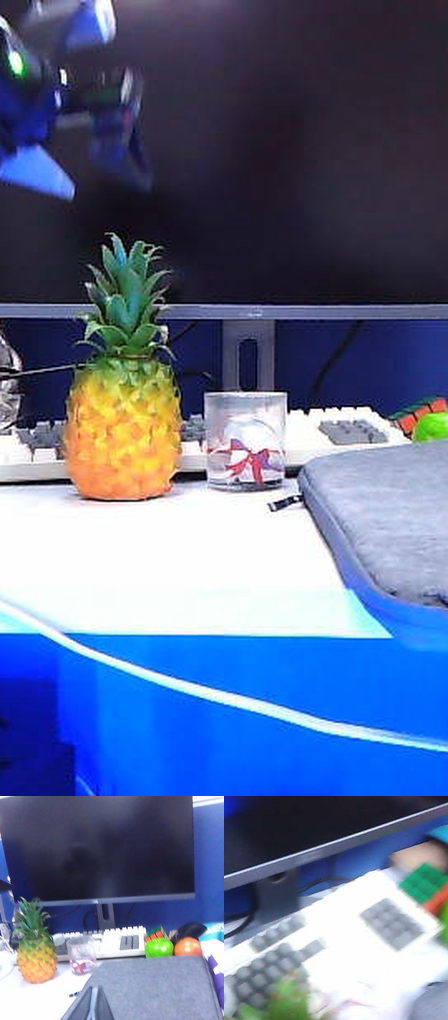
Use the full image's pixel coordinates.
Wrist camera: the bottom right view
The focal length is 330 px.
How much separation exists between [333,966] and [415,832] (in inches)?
12.89

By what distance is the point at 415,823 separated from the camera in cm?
39.5

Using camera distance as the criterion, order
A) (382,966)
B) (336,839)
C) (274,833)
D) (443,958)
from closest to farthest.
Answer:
1. (274,833)
2. (336,839)
3. (382,966)
4. (443,958)

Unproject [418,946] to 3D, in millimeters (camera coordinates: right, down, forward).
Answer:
(108, 50, 436)

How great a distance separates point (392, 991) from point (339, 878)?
227mm

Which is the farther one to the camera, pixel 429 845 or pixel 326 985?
pixel 429 845

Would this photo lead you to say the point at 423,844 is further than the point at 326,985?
Yes

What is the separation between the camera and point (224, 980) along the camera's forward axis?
36.4 centimetres

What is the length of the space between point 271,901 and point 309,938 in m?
0.092

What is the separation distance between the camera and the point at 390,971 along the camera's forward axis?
40.5 cm

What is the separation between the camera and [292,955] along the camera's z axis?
0.397 metres

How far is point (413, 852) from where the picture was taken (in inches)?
23.80

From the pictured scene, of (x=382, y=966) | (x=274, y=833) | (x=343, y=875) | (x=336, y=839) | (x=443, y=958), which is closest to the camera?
(x=274, y=833)

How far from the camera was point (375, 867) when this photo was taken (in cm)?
60.7

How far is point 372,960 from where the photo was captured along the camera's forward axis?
41.0 cm

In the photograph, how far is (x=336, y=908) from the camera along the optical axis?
17.88 inches

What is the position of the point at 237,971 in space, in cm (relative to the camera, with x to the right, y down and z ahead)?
(-11.3, 7.2, 37.4)

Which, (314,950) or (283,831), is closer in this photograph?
(283,831)

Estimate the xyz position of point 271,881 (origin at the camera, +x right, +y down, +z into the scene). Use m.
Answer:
(-0.088, -0.036, 0.452)

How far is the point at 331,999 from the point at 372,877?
20.4 centimetres

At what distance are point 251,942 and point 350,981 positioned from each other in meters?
0.130

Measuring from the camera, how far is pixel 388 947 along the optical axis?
425 mm

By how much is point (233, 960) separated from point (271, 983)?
5.5 centimetres
